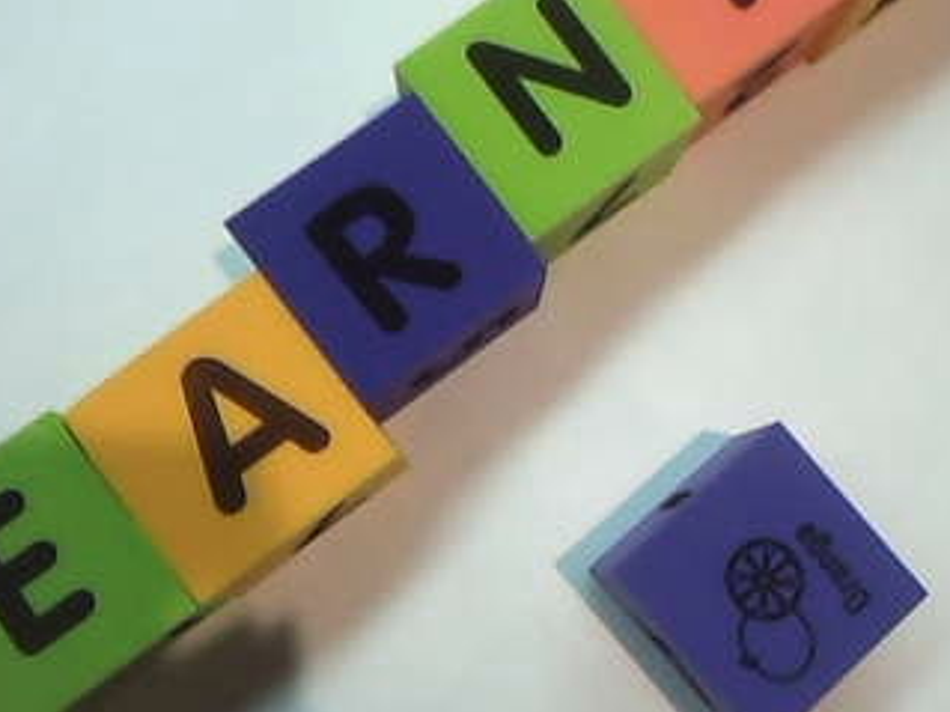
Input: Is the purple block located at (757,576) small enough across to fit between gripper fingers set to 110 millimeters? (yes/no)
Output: Yes
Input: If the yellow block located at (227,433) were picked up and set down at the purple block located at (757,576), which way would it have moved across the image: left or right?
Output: Right
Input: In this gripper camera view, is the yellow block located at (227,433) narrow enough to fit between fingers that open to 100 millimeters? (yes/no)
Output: Yes
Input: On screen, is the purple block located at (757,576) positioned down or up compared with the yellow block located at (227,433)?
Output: Down
